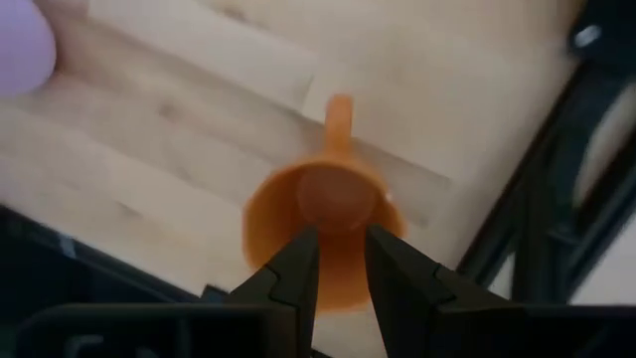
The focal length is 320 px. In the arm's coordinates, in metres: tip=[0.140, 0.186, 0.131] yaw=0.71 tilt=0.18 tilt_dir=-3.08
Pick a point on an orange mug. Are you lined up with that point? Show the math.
Orange mug: at (323, 193)
Spot straight below the gripper: (357, 158)
Gap right in the image ≈ -0.025 m
Gap up in the image ≈ -0.027 m
Image right, in the arm's axes = (cos(yaw), sin(yaw)) = (cos(0.71), sin(0.71)) = (0.758, 0.652)
Image up, in the arm's axes = (-sin(yaw), cos(yaw)) = (-0.652, 0.758)
Move = gap right * image right + gap up * image up = -0.025 * (0.758, 0.652) + (-0.027) * (-0.652, 0.758) = (-0.001, -0.037) m
Goal = tip + move = (0.140, 0.186) + (-0.001, -0.037) = (0.139, 0.149) m
Length of the move = sqrt((-0.001)^2 + (-0.037)^2) = 0.037 m
Lined up (within 0.02 m)? 0.037 >= 0.02, so no
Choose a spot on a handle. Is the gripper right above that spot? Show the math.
Handle: at (341, 102)
Spot straight below the gripper: (357, 158)
Gap right in the image ≈ -0.012 m
Gap up in the image ≈ 0.042 m
Image right, in the arm's axes = (cos(yaw), sin(yaw)) = (cos(0.71), sin(0.71)) = (0.758, 0.652)
Image up, in the arm's axes = (-sin(yaw), cos(yaw)) = (-0.652, 0.758)
Move = gap right * image right + gap up * image up = -0.012 * (0.758, 0.652) + 0.042 * (-0.652, 0.758) = (-0.036, 0.024) m
Goal = tip + move = (0.140, 0.186) + (-0.036, 0.024) = (0.104, 0.210) m
Length of the move = sqrt((-0.036)^2 + 0.024^2) = 0.043 m
Lined up (within 0.02 m)? 0.043 >= 0.02, so no
